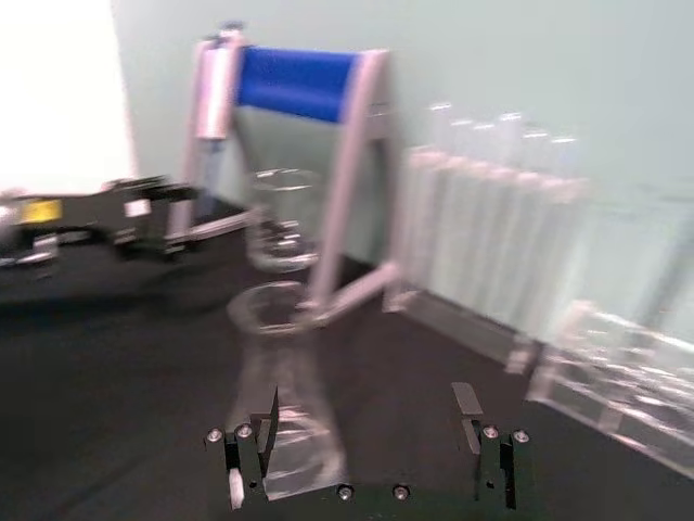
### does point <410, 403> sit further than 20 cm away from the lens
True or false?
true

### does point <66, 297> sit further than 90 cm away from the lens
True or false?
false

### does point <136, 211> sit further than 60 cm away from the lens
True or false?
false

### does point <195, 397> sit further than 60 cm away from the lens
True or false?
false

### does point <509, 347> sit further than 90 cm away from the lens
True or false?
false

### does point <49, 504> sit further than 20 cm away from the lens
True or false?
true

